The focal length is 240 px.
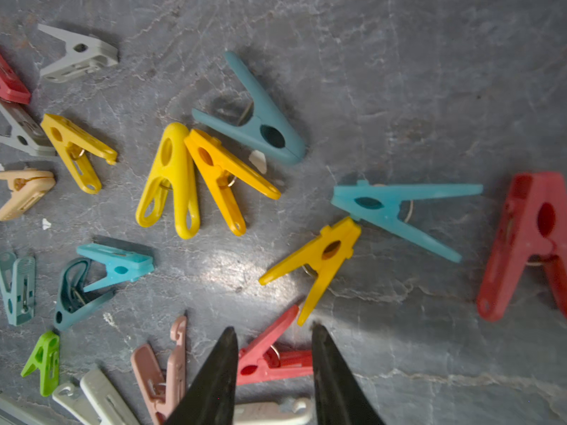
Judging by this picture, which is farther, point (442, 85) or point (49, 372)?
point (49, 372)

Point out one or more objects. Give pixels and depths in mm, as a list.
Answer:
- red clothespin [270,362]: 130 mm

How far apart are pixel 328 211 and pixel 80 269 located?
0.177 meters

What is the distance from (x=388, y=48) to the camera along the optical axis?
10.4 cm

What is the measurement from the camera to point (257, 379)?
0.128m

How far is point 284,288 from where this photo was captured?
131 millimetres

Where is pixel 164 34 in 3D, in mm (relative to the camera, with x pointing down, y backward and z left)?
(-94, -129, 68)

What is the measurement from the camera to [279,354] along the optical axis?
0.132 metres

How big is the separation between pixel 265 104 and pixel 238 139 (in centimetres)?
2.0

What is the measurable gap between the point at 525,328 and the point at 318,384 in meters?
0.090

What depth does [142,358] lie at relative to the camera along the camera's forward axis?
0.506ft

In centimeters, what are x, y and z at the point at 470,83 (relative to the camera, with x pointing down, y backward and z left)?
(-4.8, -9.9, -7.4)

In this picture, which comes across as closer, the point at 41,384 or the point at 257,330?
the point at 257,330

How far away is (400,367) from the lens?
121 millimetres

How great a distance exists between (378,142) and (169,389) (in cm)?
17.4

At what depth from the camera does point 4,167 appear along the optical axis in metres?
0.181

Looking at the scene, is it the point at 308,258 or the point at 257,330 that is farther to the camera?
the point at 257,330

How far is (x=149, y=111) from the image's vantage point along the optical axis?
0.138 metres
